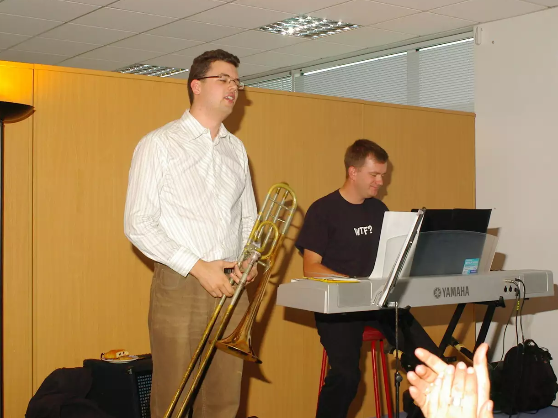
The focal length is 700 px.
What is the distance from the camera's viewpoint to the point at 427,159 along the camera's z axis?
4.62 metres

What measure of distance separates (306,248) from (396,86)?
341 centimetres

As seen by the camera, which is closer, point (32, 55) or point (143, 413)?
point (143, 413)

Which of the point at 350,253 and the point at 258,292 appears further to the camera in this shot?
the point at 350,253

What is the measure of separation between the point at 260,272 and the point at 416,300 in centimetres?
138

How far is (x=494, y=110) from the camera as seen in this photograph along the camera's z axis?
4997mm

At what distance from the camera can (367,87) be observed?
6.64 meters

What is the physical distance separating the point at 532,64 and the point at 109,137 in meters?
2.97

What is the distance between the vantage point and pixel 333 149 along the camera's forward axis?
13.6 ft

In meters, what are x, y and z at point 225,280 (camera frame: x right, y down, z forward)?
(-0.20, 0.26, 2.58)

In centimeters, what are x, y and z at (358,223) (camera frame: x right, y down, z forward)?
(39, 7, 340)

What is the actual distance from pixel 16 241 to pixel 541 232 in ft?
10.9

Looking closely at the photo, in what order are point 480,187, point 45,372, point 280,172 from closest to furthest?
point 45,372 → point 280,172 → point 480,187

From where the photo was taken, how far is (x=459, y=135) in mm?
4870

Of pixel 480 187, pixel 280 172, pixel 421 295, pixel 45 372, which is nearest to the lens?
pixel 421 295

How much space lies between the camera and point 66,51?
658cm

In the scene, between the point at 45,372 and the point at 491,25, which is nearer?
the point at 45,372

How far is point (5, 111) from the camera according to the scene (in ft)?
9.90

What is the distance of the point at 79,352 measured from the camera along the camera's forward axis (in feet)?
10.8

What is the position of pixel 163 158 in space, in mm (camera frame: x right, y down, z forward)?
(-437, -191, 2670)

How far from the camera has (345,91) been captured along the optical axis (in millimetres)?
6864

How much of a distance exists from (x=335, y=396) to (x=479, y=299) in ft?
2.52

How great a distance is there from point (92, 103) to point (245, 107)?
0.84 meters
